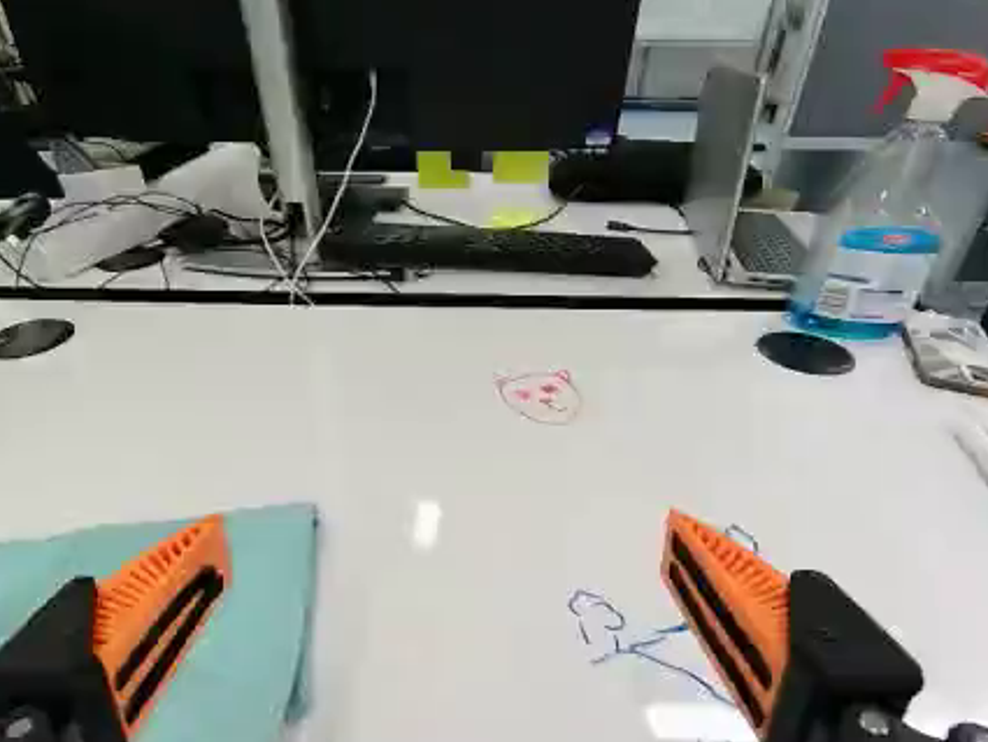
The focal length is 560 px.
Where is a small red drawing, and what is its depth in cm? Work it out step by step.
Position in the image: (540, 396)
Edges: (504, 402), (581, 395)
Apparent size = sqrt((581 - 504)^2 + (402 - 395)^2) = 77 px
Real size: about 7.3 cm
Depth = focal length * real size / apparent size = 560 * 7.3 / 77 = 53.1 cm
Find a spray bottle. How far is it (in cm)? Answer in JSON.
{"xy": [882, 212], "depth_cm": 53.9}
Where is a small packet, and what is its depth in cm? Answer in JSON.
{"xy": [958, 357], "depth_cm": 54.8}
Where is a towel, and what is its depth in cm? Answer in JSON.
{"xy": [215, 733], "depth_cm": 25.9}
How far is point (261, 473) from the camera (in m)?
0.42
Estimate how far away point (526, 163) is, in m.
0.78
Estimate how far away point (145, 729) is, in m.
0.26
